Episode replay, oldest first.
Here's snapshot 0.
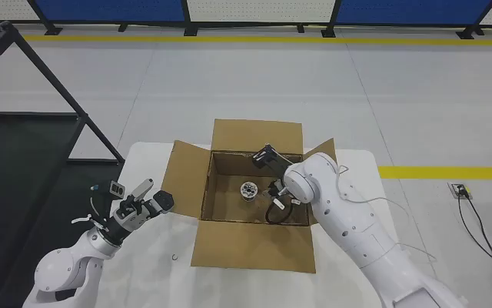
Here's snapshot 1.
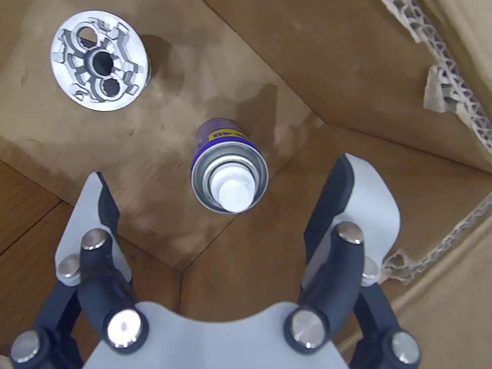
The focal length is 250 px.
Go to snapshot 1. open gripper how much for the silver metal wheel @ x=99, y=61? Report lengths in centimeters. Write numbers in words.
six centimetres
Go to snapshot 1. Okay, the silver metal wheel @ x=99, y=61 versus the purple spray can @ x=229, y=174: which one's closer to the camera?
the purple spray can
